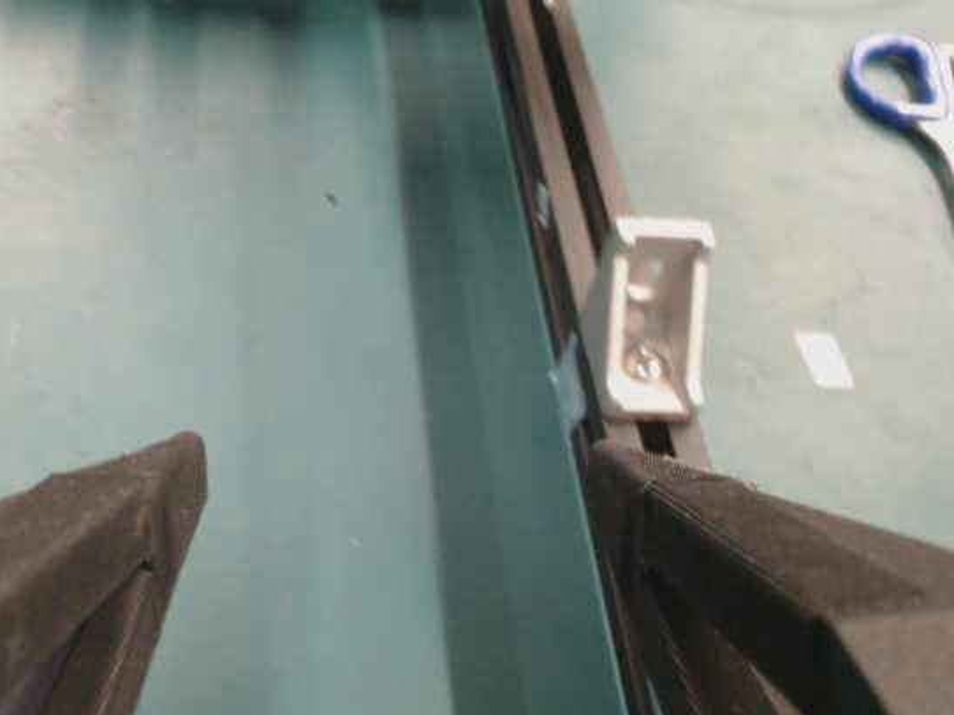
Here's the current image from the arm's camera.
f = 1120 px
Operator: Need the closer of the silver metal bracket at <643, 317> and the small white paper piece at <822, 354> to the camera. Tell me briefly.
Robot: Going with the silver metal bracket.
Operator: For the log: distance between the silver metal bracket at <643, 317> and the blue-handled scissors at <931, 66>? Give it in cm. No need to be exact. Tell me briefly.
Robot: Straight line: 23 centimeters.
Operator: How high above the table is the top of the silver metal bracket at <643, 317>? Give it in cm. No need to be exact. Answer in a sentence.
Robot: It reaches 6 centimeters.
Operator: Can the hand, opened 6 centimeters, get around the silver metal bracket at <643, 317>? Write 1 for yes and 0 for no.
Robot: 1
